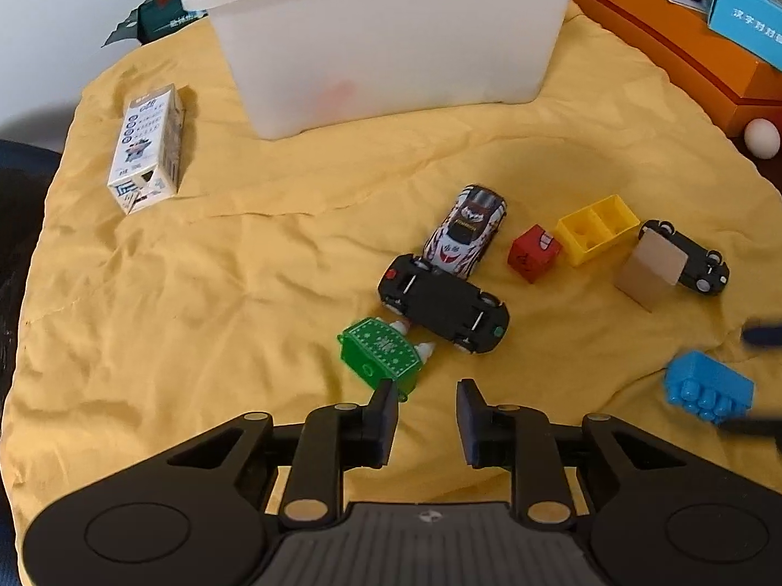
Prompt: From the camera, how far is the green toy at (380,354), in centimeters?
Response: It's about 18 cm away.

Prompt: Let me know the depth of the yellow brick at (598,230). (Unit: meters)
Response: 0.22 m from the camera.

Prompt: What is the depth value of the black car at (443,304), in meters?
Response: I'd say 0.20 m.

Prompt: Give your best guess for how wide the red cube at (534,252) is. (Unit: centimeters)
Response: Somewhere near 3 cm.

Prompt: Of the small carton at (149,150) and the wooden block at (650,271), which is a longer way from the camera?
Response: The small carton is the farther one.

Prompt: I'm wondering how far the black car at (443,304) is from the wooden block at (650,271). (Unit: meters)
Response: That's roughly 0.11 m.

